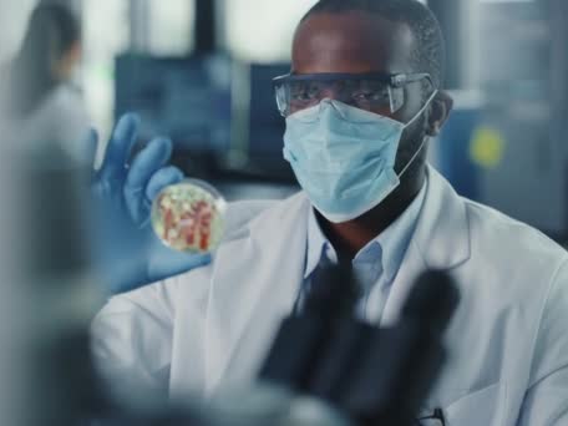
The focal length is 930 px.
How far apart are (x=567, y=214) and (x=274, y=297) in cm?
106

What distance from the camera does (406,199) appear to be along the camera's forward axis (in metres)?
1.32

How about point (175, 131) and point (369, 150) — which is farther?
point (175, 131)

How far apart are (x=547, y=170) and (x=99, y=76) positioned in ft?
13.0

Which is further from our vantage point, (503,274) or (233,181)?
(233,181)

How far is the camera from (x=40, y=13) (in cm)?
58

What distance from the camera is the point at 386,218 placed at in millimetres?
1324

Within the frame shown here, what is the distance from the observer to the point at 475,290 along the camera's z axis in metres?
1.20

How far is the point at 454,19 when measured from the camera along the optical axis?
1.36 meters

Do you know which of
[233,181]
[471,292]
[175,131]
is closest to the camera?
[471,292]

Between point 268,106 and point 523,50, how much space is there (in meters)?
1.76

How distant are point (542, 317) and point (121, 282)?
0.58 meters

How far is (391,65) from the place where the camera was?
1.19 meters

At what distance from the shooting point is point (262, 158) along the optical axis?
4147 millimetres

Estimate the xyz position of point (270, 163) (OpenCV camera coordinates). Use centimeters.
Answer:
(-5, -20, 379)

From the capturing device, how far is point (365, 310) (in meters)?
1.19

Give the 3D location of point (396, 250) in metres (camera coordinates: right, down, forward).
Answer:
(0.15, 0.05, 1.26)

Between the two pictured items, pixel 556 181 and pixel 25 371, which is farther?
pixel 556 181

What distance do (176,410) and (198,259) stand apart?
2.96 ft

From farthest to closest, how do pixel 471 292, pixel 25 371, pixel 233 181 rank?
1. pixel 233 181
2. pixel 471 292
3. pixel 25 371

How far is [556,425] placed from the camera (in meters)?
1.17

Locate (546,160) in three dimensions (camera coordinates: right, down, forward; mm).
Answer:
(1411, -285, 5045)

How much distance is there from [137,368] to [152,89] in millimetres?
3333
